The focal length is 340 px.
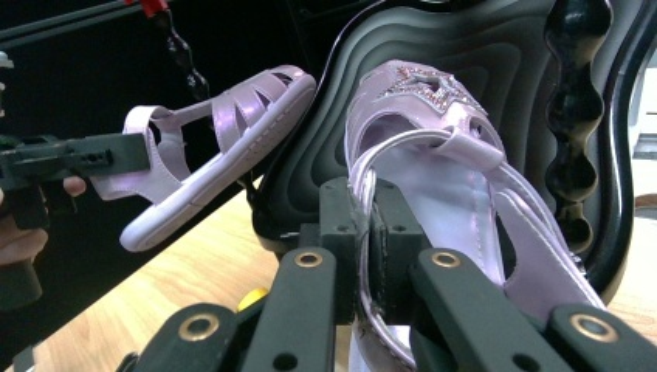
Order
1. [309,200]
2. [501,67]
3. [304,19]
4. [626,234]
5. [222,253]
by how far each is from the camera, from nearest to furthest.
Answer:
[626,234] < [501,67] < [309,200] < [222,253] < [304,19]

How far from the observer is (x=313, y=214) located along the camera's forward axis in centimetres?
28.7

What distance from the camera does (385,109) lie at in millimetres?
124

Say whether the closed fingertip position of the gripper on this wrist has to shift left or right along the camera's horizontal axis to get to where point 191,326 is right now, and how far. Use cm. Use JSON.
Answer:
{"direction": "left", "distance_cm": 3.2}

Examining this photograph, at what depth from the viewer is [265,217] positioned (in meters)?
0.31

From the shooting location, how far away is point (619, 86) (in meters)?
0.20

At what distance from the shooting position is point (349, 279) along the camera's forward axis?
79 millimetres

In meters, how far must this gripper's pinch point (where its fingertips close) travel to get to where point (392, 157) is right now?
0.03

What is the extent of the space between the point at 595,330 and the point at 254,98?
0.670 ft

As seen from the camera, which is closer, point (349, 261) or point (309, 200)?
point (349, 261)

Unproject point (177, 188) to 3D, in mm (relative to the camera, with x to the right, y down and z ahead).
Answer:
(-99, 2, 221)

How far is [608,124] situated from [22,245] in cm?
37.5

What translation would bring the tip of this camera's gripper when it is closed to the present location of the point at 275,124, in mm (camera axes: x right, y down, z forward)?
(-43, -46, 108)

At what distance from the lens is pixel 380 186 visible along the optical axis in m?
0.11

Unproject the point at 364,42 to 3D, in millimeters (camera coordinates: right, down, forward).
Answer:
(41, -157, 369)

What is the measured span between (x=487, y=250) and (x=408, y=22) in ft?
0.96

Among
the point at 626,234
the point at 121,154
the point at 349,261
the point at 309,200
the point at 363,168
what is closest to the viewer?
the point at 349,261

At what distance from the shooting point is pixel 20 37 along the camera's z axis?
82.1 centimetres

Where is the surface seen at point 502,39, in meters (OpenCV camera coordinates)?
(0.141, -0.117, 0.268)

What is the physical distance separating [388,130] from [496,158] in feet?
0.13

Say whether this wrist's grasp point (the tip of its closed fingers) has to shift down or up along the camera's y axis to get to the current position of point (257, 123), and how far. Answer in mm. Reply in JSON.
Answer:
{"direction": "up", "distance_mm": 46}

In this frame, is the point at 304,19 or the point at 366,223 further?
the point at 304,19

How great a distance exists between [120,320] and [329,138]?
1.155 ft

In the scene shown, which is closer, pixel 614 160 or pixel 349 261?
pixel 349 261

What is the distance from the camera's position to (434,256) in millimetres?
72

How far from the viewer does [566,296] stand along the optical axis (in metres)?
0.09

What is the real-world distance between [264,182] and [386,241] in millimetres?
272
